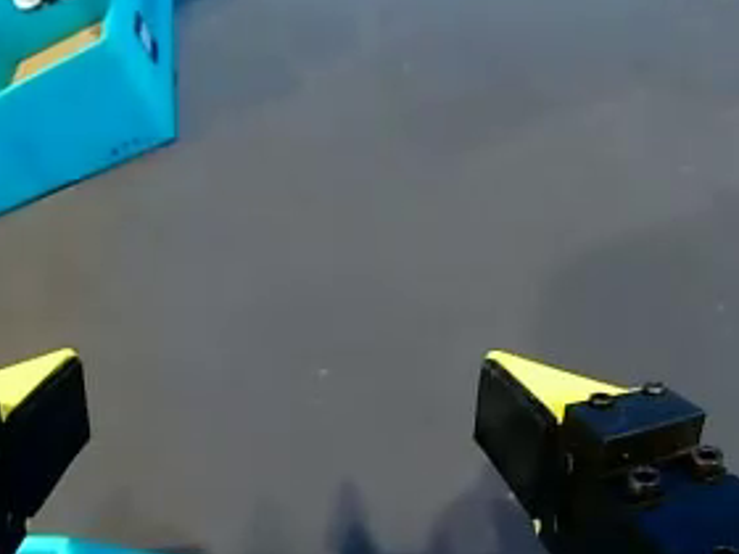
pixel <83, 193> z-depth - 20.9 in
measured depth of pixel <616, 278> - 14.2 in
more remote of pixel <634, 228> and pixel <93, 101> - pixel <93, 101>
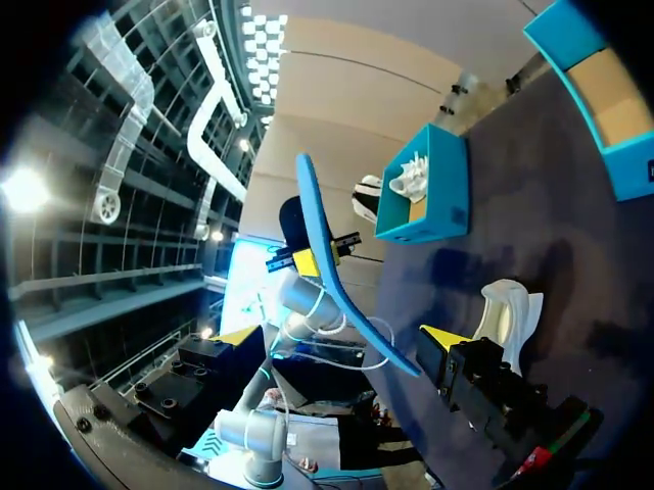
pixel <373, 88> z-depth - 68.4 in
measured depth of pixel <351, 410> - 86.7 in
more remote of pixel <181, 116> and pixel <259, 316> - pixel <181, 116>
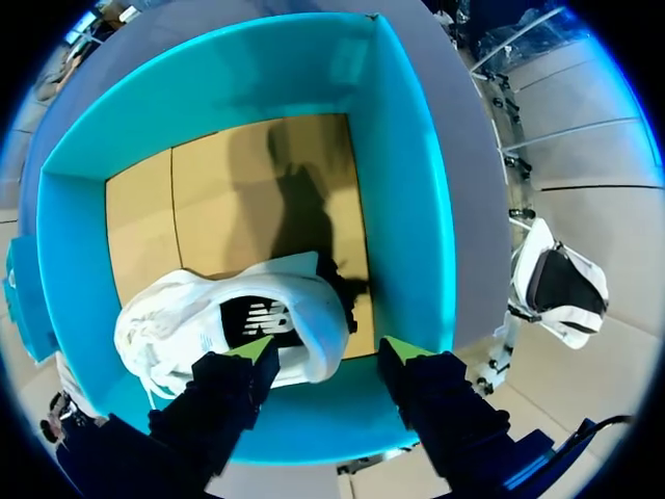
pixel <495, 316> z-depth - 10.6 in
measured depth of pixel <496, 184> - 9.6 in
more remote of pixel <375, 423> and pixel <285, 358> - pixel <285, 358>
